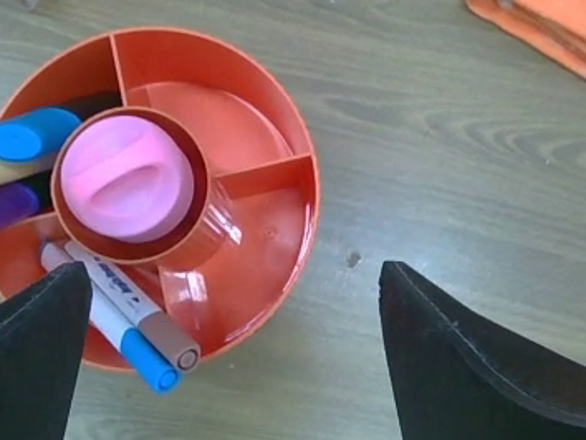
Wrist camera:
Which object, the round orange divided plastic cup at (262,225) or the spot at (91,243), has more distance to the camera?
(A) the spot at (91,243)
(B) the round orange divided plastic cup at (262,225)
(B)

